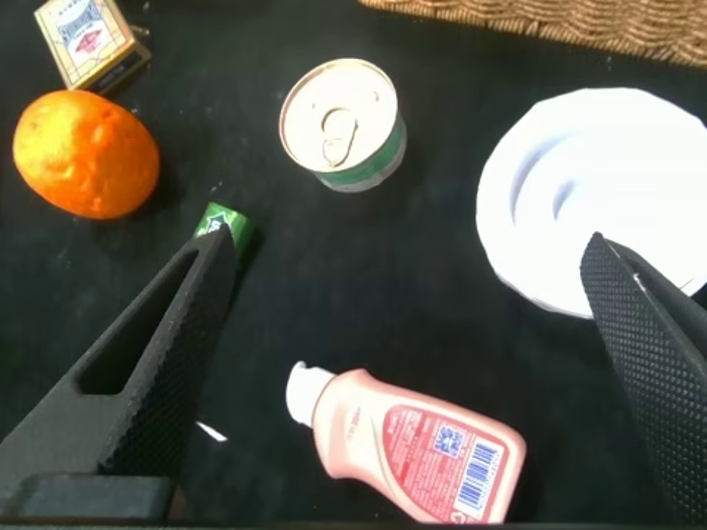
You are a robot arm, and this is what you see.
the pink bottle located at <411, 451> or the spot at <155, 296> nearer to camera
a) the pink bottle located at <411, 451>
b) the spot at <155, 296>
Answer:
b
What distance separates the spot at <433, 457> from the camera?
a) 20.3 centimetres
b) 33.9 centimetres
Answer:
a
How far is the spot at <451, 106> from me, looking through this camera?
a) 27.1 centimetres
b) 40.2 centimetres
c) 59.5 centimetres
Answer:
a
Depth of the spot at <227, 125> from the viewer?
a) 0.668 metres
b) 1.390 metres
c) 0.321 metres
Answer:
c
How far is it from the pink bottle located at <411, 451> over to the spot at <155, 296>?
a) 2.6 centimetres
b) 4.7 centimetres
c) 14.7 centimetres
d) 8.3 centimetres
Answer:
c
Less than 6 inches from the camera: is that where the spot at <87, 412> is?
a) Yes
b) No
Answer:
a
